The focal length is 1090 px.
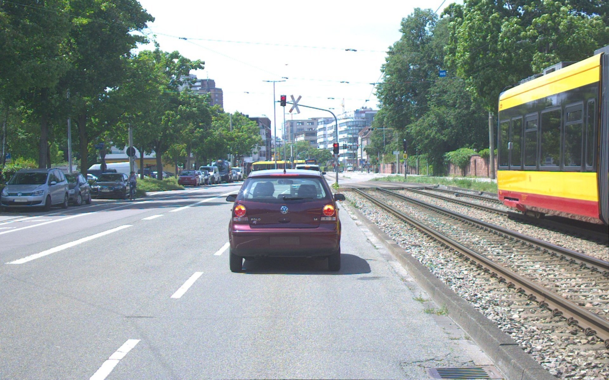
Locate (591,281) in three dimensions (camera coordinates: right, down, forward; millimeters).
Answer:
(3837, 1259, 14432)

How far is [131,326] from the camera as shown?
1045 centimetres

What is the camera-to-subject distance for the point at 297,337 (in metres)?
9.87

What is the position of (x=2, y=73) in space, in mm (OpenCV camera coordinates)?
(-12112, -4533, 43928)

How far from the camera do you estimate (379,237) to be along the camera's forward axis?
23.2m

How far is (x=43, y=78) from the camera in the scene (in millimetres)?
45716

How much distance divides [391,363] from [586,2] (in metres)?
60.1

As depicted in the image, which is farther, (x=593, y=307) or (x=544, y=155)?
(x=544, y=155)

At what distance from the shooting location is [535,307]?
11.6 m

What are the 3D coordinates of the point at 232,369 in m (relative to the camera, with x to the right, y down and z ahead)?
(-0.53, 1.38, 8.25)

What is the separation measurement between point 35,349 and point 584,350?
460 centimetres

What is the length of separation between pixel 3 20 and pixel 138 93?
2623 cm

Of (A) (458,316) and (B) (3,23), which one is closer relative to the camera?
(A) (458,316)

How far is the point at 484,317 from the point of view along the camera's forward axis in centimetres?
1021

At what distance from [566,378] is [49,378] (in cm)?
368

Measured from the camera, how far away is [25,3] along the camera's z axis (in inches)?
1767

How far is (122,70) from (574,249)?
134ft

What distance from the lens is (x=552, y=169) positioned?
23592 millimetres

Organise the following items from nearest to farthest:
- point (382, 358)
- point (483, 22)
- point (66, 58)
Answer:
point (382, 358) < point (66, 58) < point (483, 22)

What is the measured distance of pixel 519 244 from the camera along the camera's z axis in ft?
68.3

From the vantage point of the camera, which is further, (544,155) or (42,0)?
(42,0)

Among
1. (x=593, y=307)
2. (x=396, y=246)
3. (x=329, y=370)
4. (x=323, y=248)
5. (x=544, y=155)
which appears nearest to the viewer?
(x=329, y=370)

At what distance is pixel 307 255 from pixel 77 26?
33391mm
